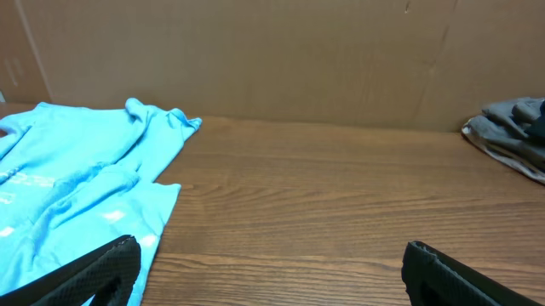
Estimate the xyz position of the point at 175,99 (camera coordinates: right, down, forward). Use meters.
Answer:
(-0.210, -0.118, 0.594)

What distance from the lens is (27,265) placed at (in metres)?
0.235

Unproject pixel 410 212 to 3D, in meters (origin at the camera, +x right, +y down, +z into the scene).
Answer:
(0.191, 0.083, 0.385)

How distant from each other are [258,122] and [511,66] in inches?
22.44

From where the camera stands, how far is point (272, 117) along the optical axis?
2.053 feet

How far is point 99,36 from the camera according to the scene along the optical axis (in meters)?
0.525

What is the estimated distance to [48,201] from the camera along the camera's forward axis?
0.990 ft

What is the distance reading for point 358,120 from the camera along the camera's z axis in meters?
0.641

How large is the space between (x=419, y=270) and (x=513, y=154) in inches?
24.17

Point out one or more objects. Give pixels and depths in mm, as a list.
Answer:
- brown cardboard wall (272,59): 561 mm

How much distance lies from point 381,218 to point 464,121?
46.2cm

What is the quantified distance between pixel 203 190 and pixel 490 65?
25.87 inches

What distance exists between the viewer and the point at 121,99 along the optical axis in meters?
0.590

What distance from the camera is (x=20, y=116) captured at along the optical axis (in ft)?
1.634

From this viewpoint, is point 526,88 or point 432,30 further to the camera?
point 526,88

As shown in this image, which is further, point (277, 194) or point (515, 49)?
point (515, 49)

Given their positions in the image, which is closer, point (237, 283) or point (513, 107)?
point (237, 283)

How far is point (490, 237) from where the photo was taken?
0.355 m
